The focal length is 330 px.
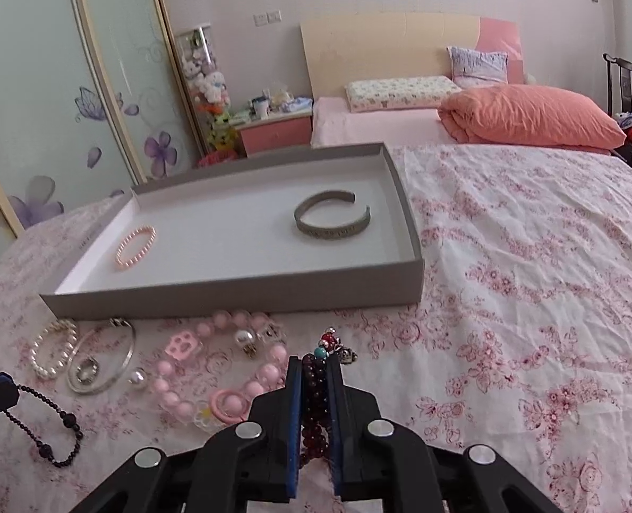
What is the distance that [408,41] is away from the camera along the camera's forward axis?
1.708 m

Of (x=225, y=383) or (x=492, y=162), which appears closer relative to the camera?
(x=225, y=383)

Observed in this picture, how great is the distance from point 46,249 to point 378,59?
2.053 meters

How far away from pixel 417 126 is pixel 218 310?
4.621ft

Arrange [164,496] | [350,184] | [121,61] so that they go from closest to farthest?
[164,496], [350,184], [121,61]

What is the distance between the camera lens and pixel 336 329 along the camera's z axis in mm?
192

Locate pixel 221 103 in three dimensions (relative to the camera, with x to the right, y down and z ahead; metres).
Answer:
(-0.613, -1.017, 1.926)

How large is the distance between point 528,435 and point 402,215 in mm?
177

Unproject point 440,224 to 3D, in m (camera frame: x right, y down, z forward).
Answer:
(0.101, -0.028, 0.255)

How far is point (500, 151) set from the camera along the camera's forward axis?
0.369 m

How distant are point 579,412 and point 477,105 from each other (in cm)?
110.3

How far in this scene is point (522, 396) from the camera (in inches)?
5.21

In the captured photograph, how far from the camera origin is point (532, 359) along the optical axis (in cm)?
14.7

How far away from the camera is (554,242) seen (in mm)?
218

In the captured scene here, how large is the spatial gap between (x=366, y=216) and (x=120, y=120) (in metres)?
1.606

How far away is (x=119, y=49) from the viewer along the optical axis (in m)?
1.257

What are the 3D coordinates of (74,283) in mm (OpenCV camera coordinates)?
(-249, 22, 270)

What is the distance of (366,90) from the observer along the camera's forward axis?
1.650 m

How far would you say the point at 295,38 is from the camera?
1.802 metres

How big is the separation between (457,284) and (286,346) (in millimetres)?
116

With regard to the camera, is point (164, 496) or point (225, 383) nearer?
point (164, 496)

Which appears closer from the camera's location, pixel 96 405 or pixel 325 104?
pixel 96 405

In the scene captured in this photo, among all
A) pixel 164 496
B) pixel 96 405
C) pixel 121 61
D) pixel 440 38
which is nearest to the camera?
pixel 164 496
